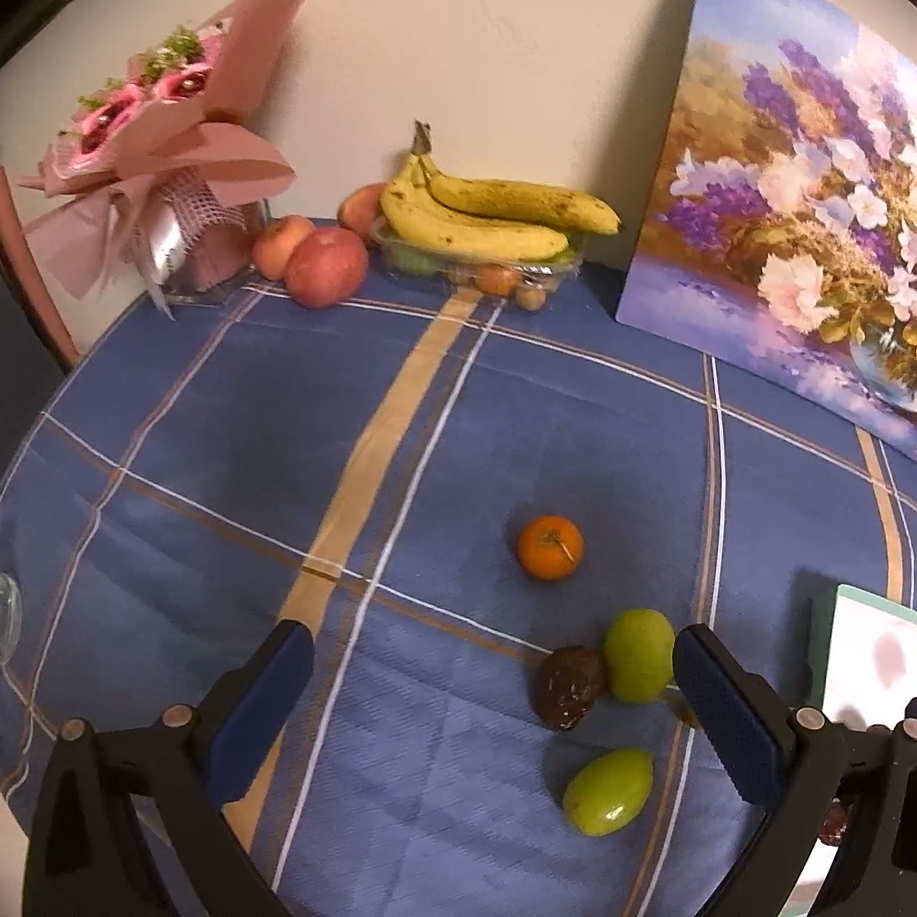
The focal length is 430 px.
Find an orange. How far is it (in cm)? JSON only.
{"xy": [550, 547], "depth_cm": 22.5}
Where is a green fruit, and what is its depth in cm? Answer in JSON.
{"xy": [638, 665], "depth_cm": 19.3}
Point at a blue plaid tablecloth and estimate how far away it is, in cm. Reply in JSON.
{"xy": [201, 438], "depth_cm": 27.0}
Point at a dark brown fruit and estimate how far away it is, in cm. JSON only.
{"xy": [568, 686], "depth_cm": 19.1}
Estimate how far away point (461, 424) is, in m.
0.29
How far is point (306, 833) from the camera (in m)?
0.16
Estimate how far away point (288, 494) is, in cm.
25.4
